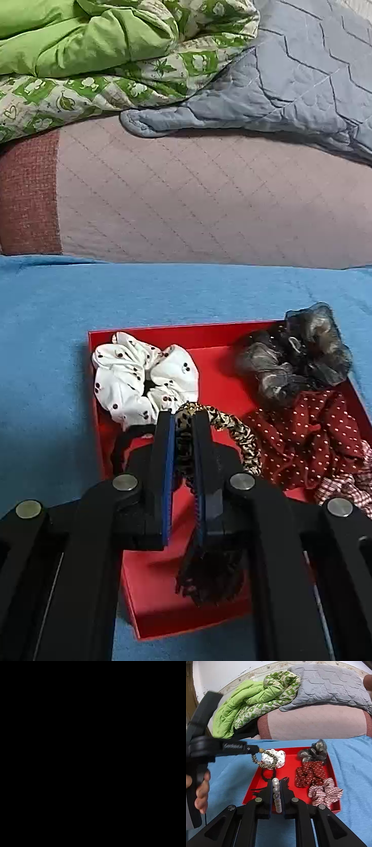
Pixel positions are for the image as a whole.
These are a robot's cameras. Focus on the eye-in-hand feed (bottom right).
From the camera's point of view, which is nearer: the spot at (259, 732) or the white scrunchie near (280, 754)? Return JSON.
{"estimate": "white scrunchie near (280, 754)"}
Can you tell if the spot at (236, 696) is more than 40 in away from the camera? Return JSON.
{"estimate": false}
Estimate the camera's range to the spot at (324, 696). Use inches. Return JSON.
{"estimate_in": 13.3}
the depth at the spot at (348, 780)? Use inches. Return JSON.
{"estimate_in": 7.7}
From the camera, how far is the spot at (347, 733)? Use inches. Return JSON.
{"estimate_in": 14.8}
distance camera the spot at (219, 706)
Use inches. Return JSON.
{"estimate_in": 29.2}
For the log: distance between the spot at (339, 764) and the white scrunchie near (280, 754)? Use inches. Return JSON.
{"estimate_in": 8.5}
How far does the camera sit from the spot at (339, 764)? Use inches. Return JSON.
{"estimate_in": 10.0}
